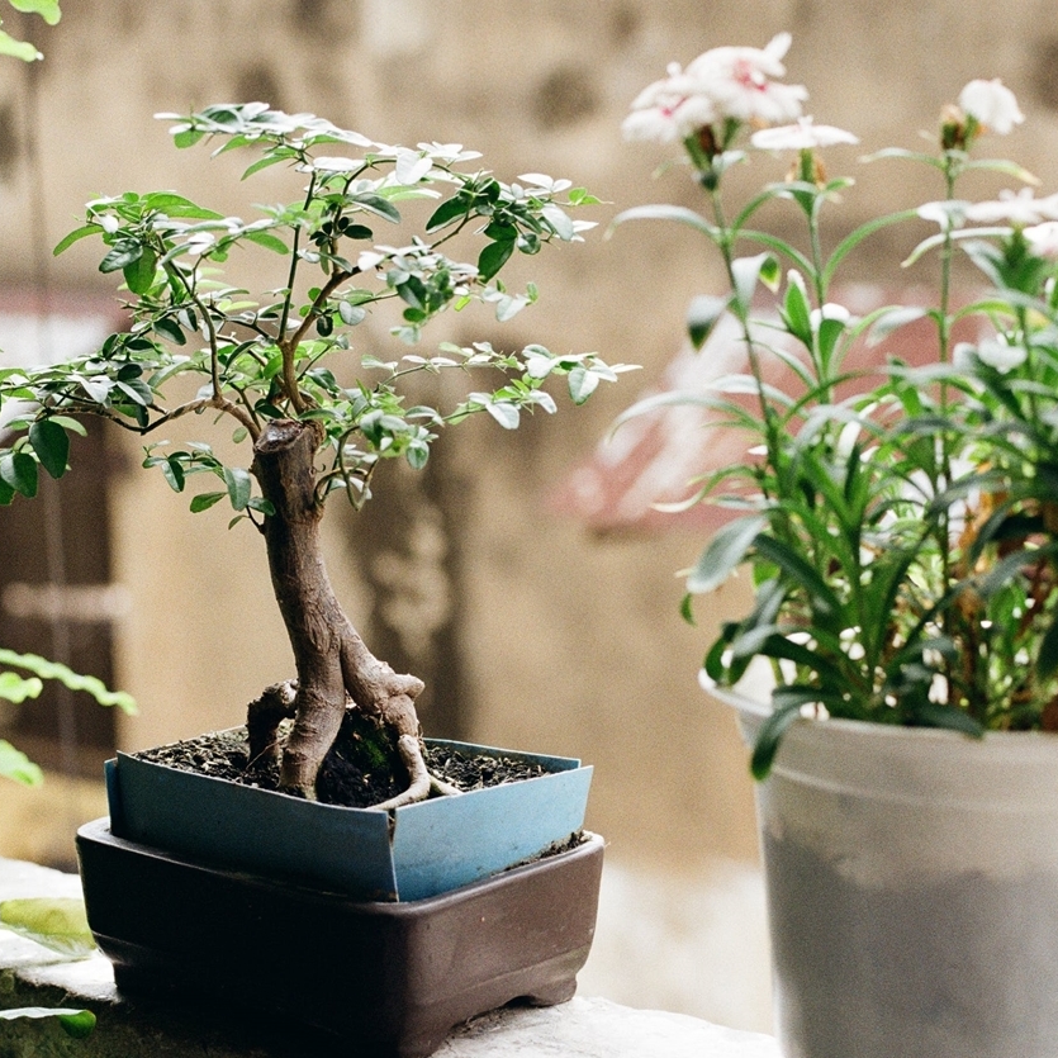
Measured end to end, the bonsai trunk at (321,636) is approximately 158 millimetres.
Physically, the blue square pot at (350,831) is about 180 millimetres in length.
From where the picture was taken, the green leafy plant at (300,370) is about 816 millimetres away.
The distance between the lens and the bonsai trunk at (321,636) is 810 millimetres.
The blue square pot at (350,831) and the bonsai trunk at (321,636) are 88 millimetres apart.
